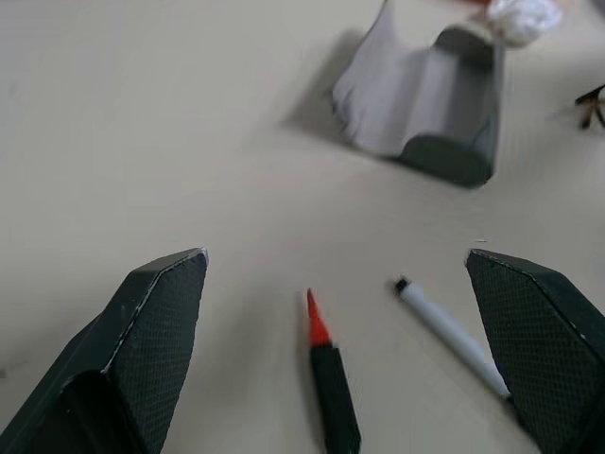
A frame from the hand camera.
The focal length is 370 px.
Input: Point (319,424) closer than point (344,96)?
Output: Yep
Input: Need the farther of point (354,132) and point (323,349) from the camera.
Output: point (354,132)
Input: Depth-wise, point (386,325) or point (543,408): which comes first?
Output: point (543,408)
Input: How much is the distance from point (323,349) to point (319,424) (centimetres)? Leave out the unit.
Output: 2.8
